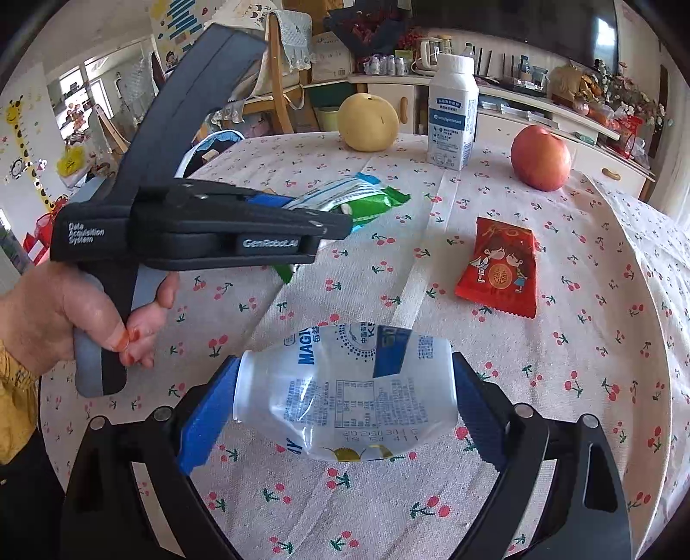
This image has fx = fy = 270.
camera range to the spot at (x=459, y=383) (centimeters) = 9.1
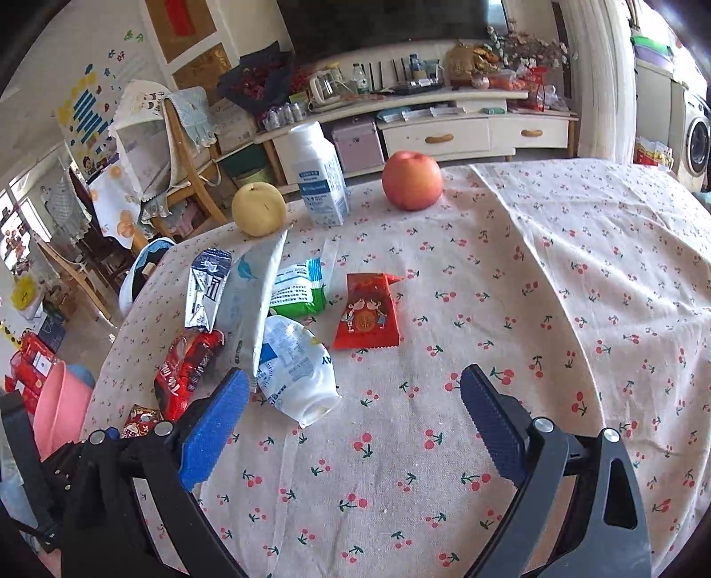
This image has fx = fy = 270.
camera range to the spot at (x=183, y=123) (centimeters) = 92.0
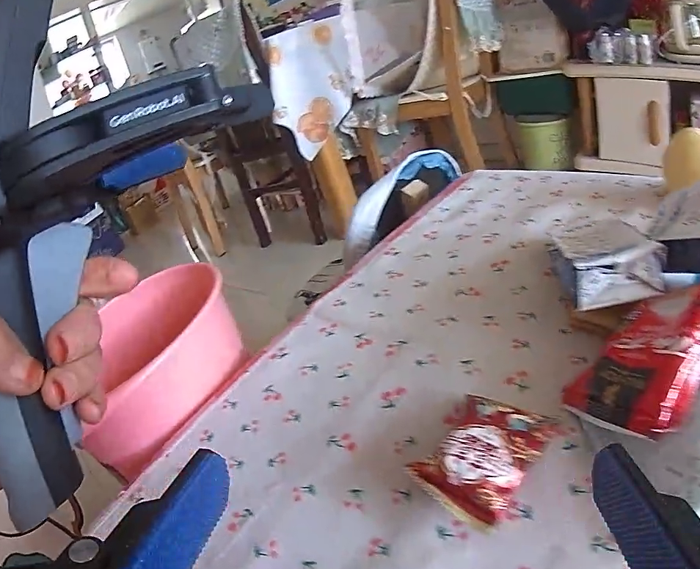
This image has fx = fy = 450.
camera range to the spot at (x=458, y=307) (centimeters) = 32.2
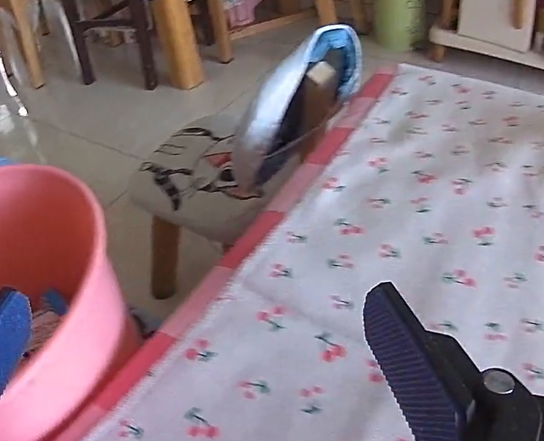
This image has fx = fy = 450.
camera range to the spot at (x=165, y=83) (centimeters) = 145.8
